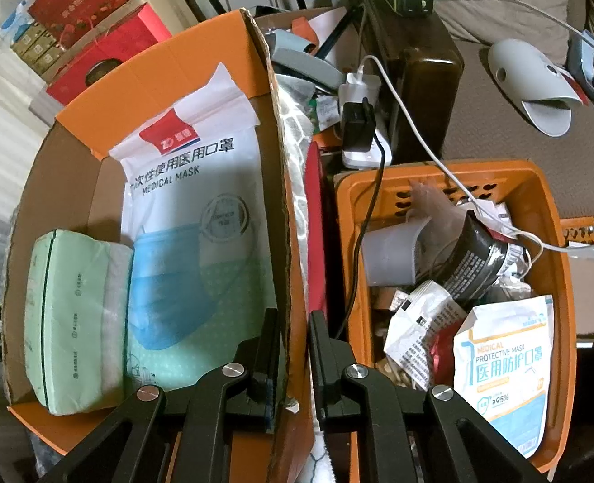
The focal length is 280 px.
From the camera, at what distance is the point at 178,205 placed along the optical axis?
7.35 inches

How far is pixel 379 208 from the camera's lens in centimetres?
29.1

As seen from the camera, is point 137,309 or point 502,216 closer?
point 137,309

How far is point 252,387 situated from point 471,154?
0.434 meters

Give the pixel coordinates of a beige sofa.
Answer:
[525, 134]

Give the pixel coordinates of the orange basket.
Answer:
[557, 270]

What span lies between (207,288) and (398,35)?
35.3 cm

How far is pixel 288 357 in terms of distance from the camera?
9.0cm

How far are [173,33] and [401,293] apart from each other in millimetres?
725

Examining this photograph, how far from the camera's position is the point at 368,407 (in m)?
0.062

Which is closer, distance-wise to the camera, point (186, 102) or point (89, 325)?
point (89, 325)

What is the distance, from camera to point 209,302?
163mm

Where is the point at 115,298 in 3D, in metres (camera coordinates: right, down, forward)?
(-0.131, 0.041, 0.168)

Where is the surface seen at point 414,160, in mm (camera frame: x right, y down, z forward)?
(172, -119, 371)

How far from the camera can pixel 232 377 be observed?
0.073 m

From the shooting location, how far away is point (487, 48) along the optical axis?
40.3 centimetres

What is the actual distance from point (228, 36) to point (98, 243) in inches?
7.28

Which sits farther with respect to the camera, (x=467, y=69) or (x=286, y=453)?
(x=467, y=69)

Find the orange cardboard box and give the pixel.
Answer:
[286,234]

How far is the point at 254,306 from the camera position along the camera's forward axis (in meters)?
0.159
